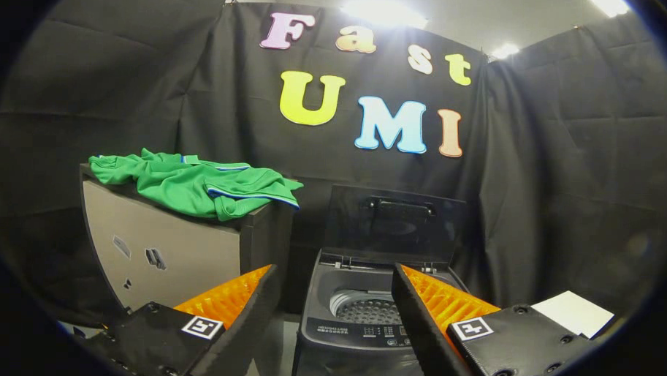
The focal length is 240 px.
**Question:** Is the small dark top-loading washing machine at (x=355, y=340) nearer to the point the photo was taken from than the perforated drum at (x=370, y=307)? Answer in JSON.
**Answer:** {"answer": true}

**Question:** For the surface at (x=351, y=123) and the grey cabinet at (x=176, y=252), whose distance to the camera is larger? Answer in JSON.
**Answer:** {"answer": "surface at (x=351, y=123)"}

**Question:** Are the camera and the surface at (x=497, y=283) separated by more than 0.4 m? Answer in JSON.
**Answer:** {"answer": true}

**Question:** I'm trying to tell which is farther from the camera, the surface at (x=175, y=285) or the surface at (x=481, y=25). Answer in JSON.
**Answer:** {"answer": "surface at (x=481, y=25)"}

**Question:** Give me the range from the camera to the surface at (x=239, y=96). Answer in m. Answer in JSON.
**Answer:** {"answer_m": 0.951}

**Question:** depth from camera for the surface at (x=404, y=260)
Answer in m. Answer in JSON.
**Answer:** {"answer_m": 0.565}

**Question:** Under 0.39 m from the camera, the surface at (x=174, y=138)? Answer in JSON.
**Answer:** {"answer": false}

